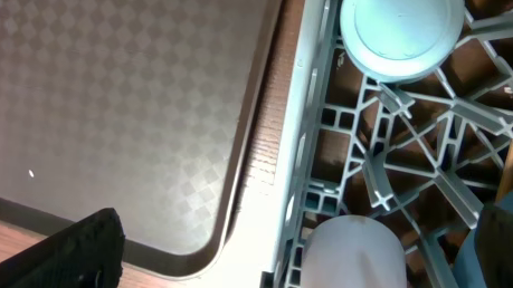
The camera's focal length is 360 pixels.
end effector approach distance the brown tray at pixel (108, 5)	23 cm
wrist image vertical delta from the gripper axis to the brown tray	up by 2 cm
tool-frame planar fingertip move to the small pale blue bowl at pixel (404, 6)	right by 5 cm; up by 4 cm
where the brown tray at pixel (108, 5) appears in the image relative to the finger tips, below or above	above
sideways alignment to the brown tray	left by 15 cm
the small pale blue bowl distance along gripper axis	10 cm
